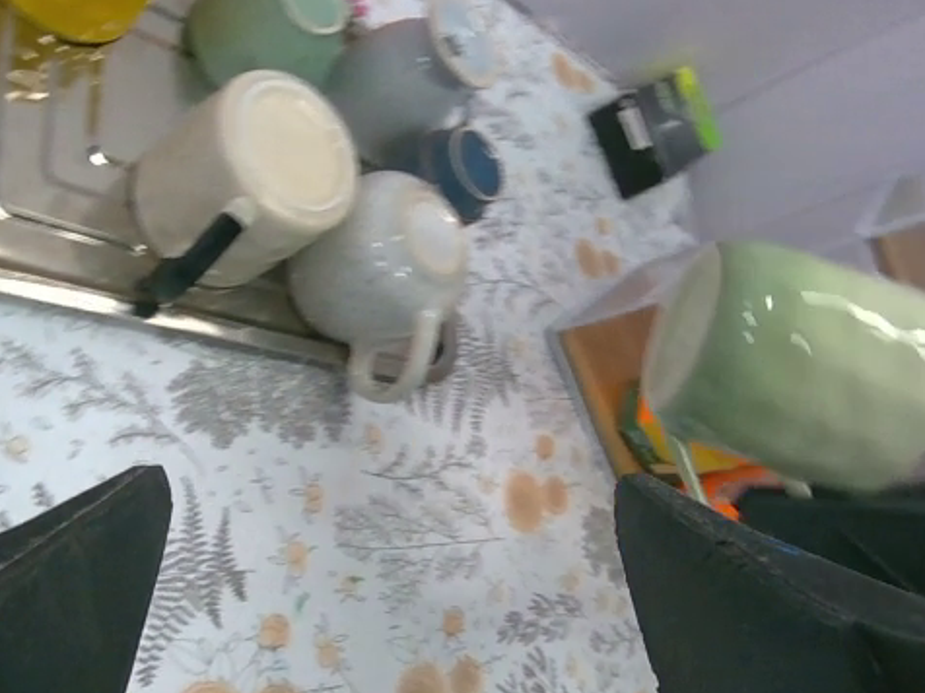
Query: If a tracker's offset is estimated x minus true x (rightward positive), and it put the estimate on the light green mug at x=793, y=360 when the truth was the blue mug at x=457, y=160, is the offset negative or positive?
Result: positive
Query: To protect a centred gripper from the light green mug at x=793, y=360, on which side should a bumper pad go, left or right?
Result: right
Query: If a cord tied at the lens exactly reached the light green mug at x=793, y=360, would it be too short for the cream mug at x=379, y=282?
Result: yes
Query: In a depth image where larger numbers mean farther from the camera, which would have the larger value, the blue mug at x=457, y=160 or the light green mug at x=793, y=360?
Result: the blue mug
